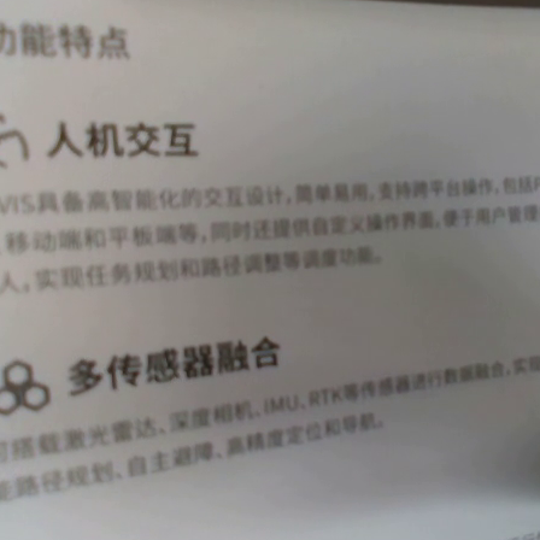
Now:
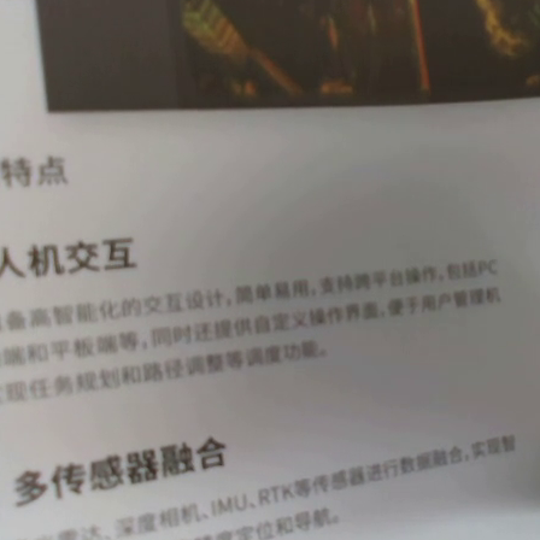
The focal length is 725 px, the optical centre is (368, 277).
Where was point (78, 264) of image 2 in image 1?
[138, 147]
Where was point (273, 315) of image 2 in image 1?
[331, 217]
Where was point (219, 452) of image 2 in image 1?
[273, 352]
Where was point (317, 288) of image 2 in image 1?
[376, 193]
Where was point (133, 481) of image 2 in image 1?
[188, 376]
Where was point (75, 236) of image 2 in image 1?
[135, 117]
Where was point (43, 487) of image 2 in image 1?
[99, 377]
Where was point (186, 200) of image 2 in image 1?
[253, 92]
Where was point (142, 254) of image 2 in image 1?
[204, 143]
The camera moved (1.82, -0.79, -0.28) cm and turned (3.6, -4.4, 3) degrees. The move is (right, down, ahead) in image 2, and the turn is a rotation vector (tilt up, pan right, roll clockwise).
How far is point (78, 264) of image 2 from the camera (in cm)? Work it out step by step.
Match in image 1: (138, 147)
Lens distortion: small
With the camera's turn undone = (138, 147) rotated by (-3.6, 4.4, -3) degrees = (195, 206)
Parallax in x = 195 - 78 = 117 px
Pixels from centre = 195 - 368 = -173 px
Depth = (focal length * move right - pixels from centre * move ahead) / parallax = (725 * 1.82 - (-173) * (-0.28)) / 117 = (1319.5 - 48.44) / 117 = 1271.06 / 117 = 10.9 cm
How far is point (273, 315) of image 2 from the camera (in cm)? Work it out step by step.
Match in image 1: (331, 217)
Lens distortion: small
With the camera's turn undone = (331, 217) rotated by (-3.6, 4.4, -3) degrees = (385, 263)
Parallax in x = 385 - 273 = 112 px
Pixels from centre = 385 - 368 = 17 px
Depth = (focal length * move right - pixels from centre * move ahead) / parallax = (725 * 1.82 - 17 * (-0.28)) / 112 = (1319.5 - (-4.76)) / 112 = 1324.26 / 112 = 11.8 cm
